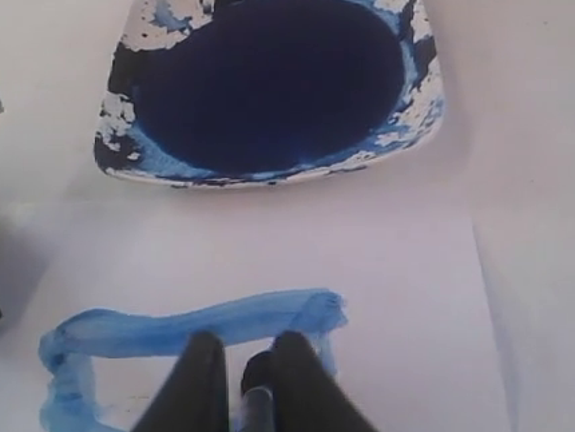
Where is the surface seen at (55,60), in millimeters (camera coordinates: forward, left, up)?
(540, 194, 130)

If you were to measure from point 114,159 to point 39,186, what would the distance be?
2.58 inches

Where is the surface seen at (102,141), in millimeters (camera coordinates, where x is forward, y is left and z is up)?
(437, 125, 51)

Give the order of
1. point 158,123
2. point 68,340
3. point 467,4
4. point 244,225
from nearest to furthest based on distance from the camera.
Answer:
point 68,340
point 244,225
point 158,123
point 467,4

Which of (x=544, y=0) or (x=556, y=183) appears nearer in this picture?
(x=556, y=183)

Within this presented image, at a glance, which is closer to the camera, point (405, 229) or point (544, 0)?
point (405, 229)

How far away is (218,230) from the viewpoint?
399mm

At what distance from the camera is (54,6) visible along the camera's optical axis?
1.952 ft

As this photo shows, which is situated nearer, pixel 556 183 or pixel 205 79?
pixel 556 183

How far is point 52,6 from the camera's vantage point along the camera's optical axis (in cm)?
59.5

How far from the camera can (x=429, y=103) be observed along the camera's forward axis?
41.5 centimetres

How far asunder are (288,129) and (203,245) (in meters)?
0.100

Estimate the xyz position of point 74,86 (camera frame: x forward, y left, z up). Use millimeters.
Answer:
(513, 169, 103)

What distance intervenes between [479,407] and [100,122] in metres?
0.302

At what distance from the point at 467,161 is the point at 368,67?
105 millimetres

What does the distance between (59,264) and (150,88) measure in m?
0.158

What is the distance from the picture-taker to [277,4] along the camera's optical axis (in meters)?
0.531

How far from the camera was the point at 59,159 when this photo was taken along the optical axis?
0.461 m

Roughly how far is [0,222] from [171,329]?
6.24 inches

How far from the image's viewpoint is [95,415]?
334 millimetres

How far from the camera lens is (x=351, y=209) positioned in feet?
1.294

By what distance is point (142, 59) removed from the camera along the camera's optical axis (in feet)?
1.658

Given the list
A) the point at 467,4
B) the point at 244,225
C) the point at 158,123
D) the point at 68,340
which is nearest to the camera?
the point at 68,340
